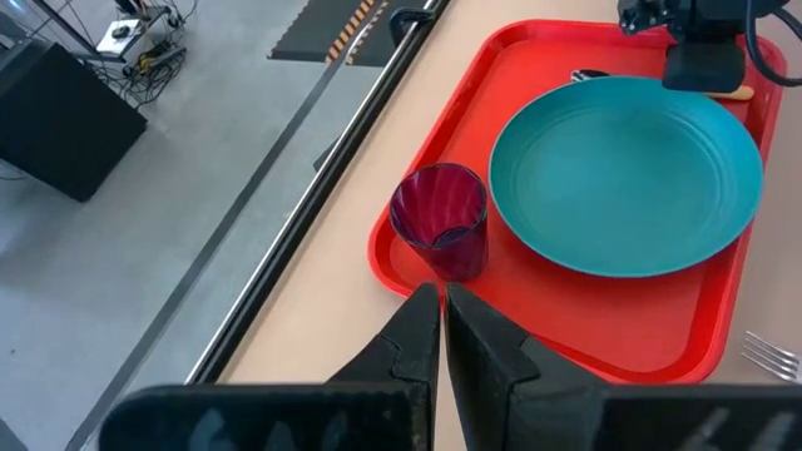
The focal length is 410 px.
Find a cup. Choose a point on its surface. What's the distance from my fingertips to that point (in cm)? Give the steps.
Where the fingertips would meet: at (442, 300), depth ≈ 11.0 cm
Cup: at (439, 202), depth ≈ 40.4 cm
Forward = object depth - fingertip depth = 40.4 - 11.0 = 29.4 cm
Right of the fingertips ≈ 2.4 cm
Down from the fingertips ≈ -4.6 cm
Total distance = √(forward² + right² + down²) = √(29.4² + 2.4² + (-4.6)²) = 29.9 cm
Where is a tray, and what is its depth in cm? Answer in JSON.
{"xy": [639, 327], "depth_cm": 36.1}
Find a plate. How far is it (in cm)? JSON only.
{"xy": [628, 167], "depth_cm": 42.8}
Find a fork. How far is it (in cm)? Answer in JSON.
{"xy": [778, 361], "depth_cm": 32.4}
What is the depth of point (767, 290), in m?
0.351
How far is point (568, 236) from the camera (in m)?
0.411
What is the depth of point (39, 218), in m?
2.307
